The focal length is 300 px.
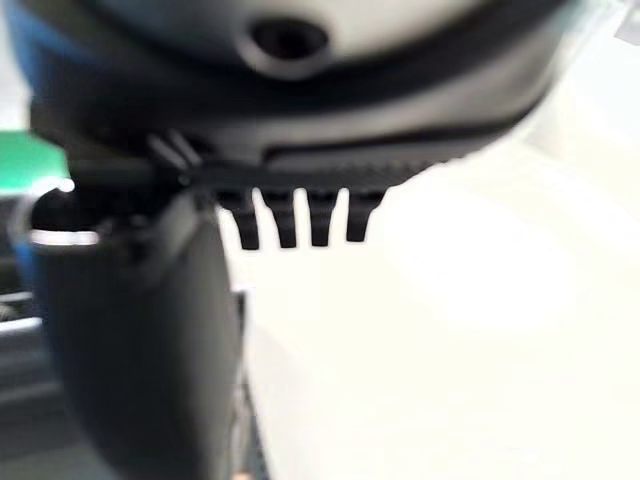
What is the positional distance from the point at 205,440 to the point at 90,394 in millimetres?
30

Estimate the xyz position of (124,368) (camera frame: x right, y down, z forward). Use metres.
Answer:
(-0.041, 0.025, 0.063)

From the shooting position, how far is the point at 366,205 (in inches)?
4.65

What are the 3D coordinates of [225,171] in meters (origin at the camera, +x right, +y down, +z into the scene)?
(-0.019, -0.016, 0.062)

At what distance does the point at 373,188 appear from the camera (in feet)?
0.283

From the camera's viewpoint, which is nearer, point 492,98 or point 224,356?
point 492,98

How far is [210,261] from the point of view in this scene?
0.254ft

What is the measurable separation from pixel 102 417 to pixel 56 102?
0.064m

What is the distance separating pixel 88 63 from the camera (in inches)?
1.78

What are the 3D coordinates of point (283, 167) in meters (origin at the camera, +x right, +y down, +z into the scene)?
(-0.007, -0.018, 0.064)

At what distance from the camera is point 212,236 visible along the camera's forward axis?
0.078 meters

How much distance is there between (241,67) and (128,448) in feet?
0.273

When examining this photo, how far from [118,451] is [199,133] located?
2.87 inches

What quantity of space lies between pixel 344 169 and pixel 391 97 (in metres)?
0.018

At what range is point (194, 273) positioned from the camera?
2.82 inches

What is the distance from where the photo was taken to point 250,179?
6.6 centimetres

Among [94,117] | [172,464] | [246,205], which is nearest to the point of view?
[94,117]

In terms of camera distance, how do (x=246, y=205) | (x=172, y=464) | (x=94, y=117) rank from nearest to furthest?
(x=94, y=117) → (x=172, y=464) → (x=246, y=205)

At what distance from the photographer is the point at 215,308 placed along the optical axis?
0.263 ft

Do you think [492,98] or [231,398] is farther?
[231,398]

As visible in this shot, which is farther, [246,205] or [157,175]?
[246,205]

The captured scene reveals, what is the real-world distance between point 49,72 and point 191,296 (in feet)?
0.156

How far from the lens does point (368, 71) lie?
5.1cm
